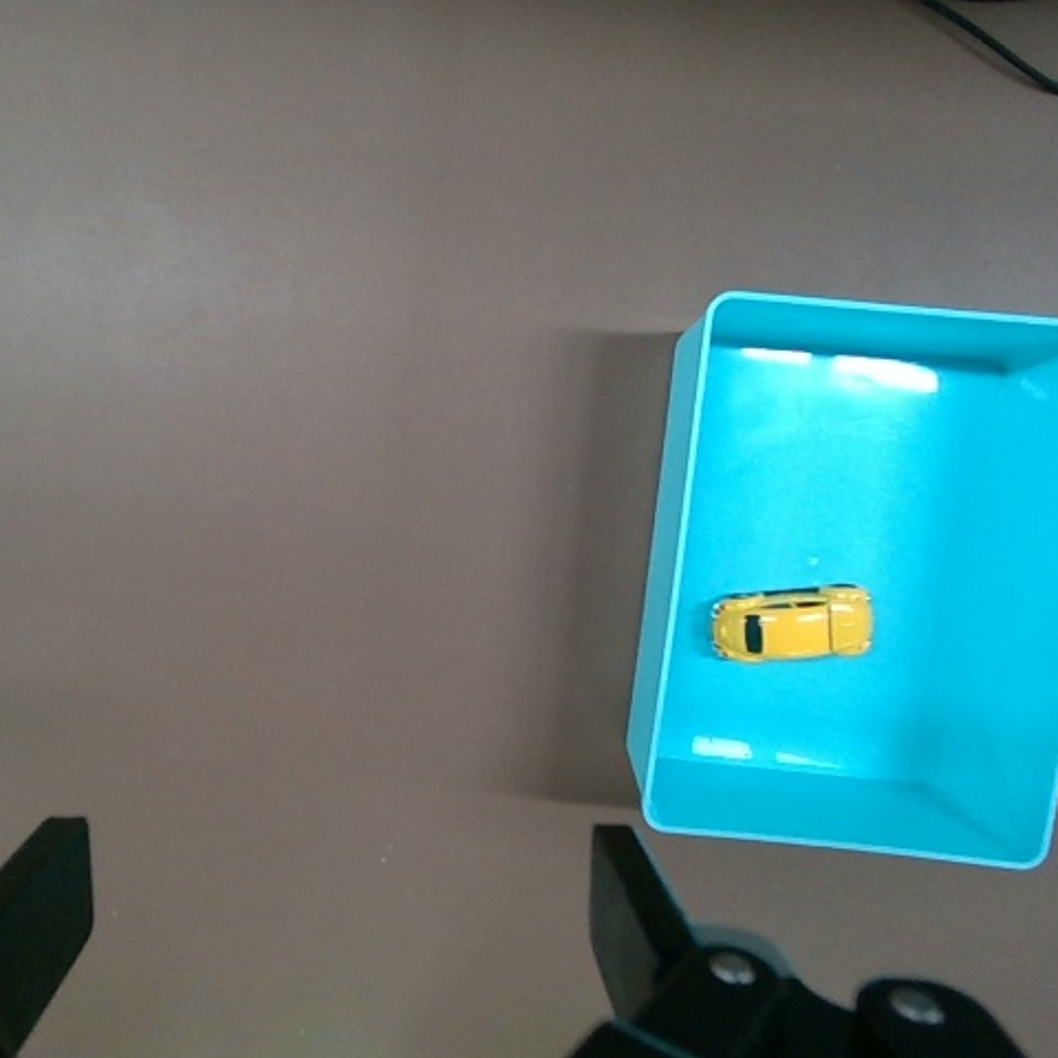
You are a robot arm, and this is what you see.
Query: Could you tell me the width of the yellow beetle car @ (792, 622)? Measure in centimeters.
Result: Roughly 4.5 cm.
